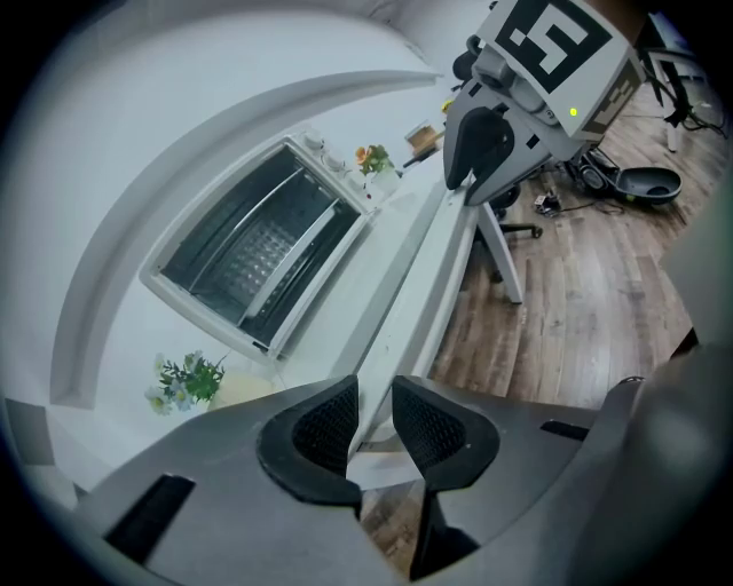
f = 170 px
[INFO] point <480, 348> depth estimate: 0.747 meters
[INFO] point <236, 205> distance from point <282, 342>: 0.270 meters
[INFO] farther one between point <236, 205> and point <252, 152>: point <236, 205>
